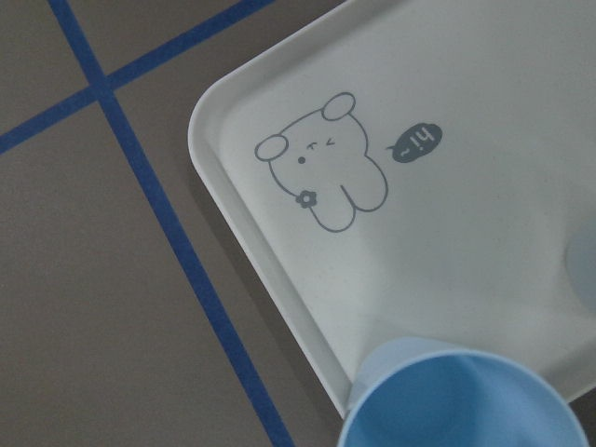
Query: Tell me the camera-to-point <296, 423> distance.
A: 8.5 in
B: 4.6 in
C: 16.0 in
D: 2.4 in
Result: A
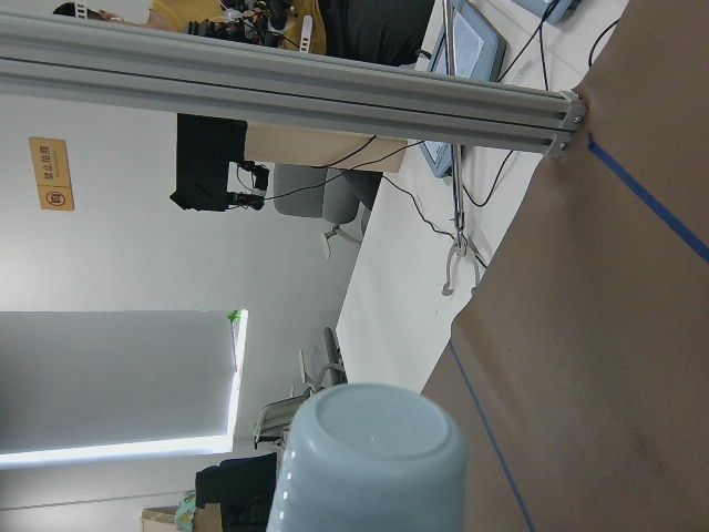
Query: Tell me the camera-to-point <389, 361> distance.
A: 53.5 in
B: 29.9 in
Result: A
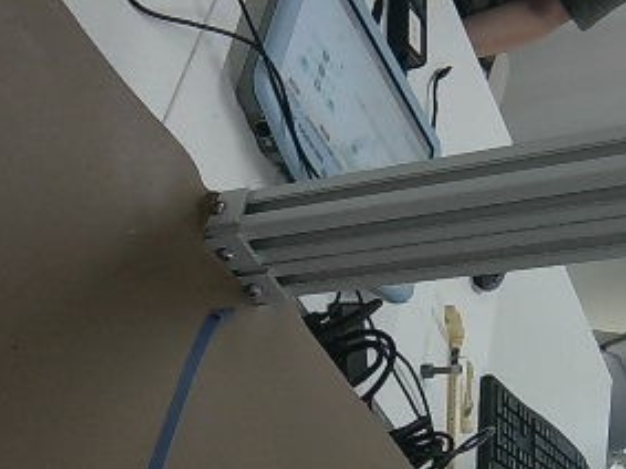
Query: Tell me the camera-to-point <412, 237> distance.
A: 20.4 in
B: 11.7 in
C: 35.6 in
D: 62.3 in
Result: A
